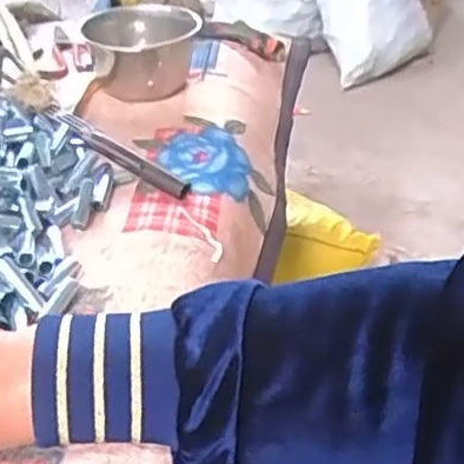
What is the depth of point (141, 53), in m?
0.750
